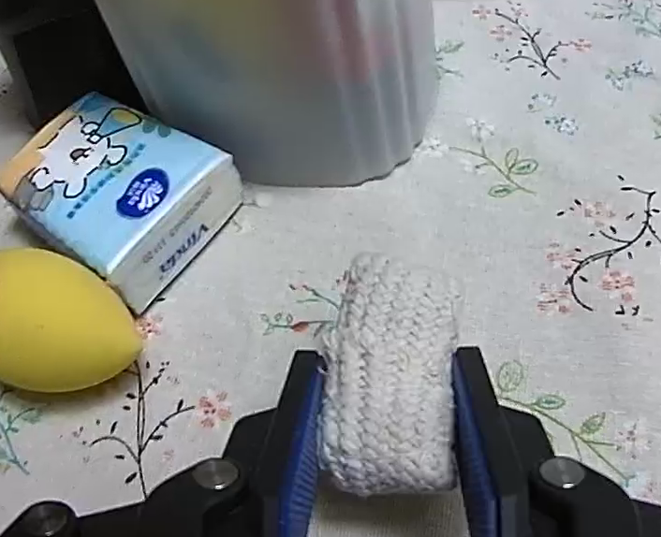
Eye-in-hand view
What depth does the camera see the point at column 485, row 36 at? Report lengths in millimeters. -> Roughly 222 millimeters.
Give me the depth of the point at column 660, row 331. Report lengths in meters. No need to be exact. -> The camera is 0.14 meters from the point at column 660, row 331.
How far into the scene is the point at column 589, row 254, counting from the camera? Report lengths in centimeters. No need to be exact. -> About 16 centimeters from the camera.
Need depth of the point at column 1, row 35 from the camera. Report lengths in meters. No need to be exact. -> 0.19 meters from the camera.
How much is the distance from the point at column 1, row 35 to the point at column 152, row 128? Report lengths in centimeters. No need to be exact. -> Roughly 9 centimeters in a straight line.
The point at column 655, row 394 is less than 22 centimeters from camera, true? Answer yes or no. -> Yes.
